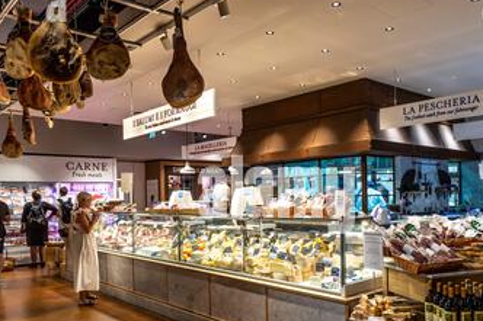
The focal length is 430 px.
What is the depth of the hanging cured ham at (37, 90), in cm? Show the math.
Edge pixels: (35, 74), (35, 110)
Real span: about 29.4 cm
Span in pixels = 110 - 74 = 36 px
Distance from the camera = focal length * real span / span in pixels = 430 * 29.4 / 36 = 351.2 cm
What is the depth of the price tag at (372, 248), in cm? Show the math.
Edge pixels: (373, 231), (373, 270)
Real span: about 29.6 cm
Span in pixels = 270 - 231 = 39 px
Distance from the camera = focal length * real span / span in pixels = 430 * 29.6 / 39 = 326.4 cm
